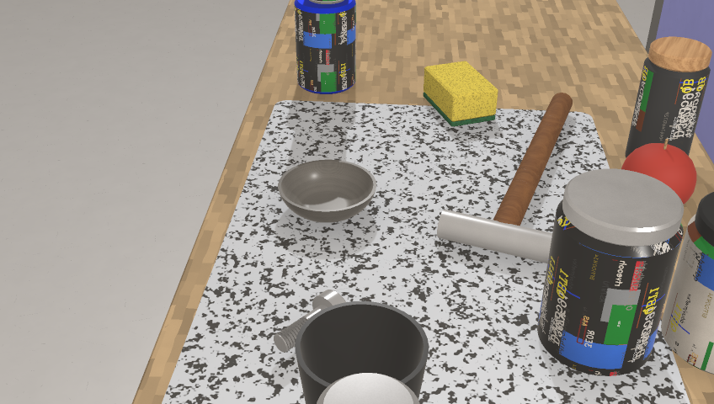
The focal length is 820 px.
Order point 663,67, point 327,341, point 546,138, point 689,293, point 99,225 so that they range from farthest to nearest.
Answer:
point 99,225 > point 546,138 > point 663,67 > point 689,293 > point 327,341

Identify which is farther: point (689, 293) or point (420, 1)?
point (420, 1)

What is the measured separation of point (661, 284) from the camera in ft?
1.847

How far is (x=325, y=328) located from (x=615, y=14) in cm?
92.7

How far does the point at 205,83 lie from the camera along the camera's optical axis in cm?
259.6

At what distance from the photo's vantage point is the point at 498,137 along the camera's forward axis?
917mm

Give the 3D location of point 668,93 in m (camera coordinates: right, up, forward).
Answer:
(0.304, 0.106, 0.798)

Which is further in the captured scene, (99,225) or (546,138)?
(99,225)

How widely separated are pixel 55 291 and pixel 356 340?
1371 mm

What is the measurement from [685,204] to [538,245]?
0.196 m

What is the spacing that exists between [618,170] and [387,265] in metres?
0.220

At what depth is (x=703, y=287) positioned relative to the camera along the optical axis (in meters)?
0.577

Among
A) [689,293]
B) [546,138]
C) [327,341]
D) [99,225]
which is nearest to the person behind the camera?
[327,341]

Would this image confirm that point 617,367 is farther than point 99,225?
No

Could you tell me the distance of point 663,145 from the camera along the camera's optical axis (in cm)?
77.4

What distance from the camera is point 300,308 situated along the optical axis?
26.41 inches

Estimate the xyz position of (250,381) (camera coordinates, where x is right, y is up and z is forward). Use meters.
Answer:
(-0.078, -0.132, 0.602)

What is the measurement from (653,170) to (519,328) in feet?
0.720

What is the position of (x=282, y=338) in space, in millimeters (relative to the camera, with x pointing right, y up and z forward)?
(-55, -102, 608)

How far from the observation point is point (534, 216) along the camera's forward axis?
78.4cm

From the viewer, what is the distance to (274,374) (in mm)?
607

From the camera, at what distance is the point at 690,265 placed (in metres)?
0.586

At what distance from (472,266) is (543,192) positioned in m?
0.149
